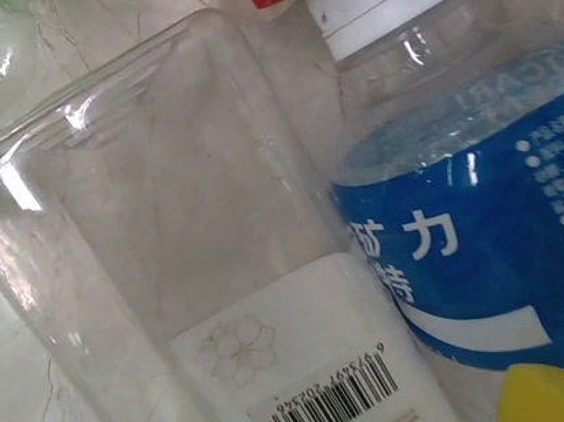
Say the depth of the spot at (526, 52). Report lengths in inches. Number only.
3.9
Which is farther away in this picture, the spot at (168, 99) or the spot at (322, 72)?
spot at (322, 72)
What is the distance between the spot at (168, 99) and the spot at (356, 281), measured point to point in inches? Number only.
2.3
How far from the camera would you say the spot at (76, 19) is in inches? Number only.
5.2
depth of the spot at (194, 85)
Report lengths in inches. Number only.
4.9
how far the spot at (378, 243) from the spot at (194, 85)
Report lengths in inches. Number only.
2.2
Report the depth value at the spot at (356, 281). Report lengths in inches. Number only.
4.5
